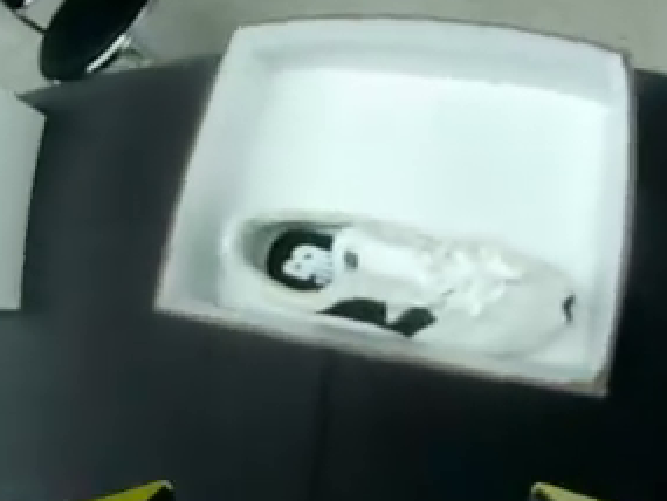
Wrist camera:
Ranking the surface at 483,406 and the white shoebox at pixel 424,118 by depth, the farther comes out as the white shoebox at pixel 424,118.
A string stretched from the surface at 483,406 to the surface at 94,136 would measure 593 millimetres.
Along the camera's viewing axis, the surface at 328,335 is 386 millimetres out.
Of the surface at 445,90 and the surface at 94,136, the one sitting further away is the surface at 94,136.
